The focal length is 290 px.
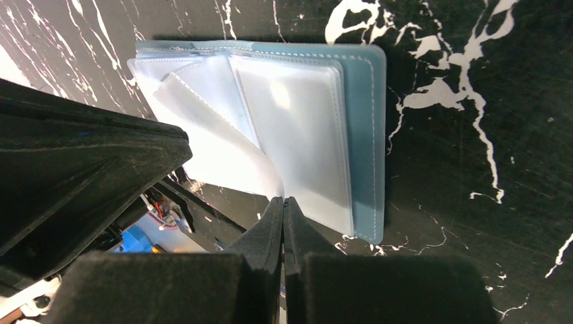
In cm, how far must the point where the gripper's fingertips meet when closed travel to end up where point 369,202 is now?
4.3

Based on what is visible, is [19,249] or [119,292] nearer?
[119,292]

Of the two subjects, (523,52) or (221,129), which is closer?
(523,52)

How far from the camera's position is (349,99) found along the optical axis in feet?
0.374

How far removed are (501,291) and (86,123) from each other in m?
0.189

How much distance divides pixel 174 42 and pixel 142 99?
0.099m

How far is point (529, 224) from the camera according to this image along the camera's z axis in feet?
0.343

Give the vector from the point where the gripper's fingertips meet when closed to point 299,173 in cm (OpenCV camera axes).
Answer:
(0.9, -1.4, 1.2)

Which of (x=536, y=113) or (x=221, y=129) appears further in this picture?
(x=221, y=129)

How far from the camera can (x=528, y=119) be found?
85 mm

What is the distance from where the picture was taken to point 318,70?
11.2 centimetres

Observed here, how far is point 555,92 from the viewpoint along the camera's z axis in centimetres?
7.7

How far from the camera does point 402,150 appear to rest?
0.389ft

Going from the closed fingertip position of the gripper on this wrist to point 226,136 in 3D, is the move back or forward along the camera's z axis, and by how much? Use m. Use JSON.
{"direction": "forward", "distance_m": 0.033}

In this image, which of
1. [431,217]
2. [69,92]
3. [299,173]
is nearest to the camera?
[431,217]

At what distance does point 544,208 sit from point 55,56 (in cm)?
42.6

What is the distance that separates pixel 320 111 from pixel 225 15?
6.2 centimetres

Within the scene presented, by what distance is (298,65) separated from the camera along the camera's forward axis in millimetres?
117

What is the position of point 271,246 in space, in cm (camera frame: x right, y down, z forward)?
(-0.4, 2.3, 8.4)

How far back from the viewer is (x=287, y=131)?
14.5 cm

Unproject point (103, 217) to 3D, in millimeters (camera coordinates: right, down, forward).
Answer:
(-79, 23, 125)

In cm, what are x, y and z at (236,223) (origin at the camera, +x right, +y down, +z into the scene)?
(-5.3, 6.1, 30.4)

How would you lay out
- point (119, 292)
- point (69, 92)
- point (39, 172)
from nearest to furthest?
1. point (119, 292)
2. point (39, 172)
3. point (69, 92)

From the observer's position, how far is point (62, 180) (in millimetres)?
108

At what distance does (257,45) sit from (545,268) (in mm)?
146

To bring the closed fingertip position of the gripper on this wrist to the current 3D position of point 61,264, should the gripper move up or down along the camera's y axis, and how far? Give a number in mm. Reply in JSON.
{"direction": "down", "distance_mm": 20}

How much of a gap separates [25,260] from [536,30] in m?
0.176
